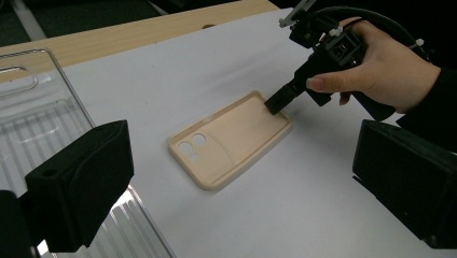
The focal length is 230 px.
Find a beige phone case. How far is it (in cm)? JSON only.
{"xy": [221, 144], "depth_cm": 29.8}
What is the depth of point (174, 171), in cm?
26.2
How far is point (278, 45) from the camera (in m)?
0.47
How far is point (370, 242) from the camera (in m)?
0.27
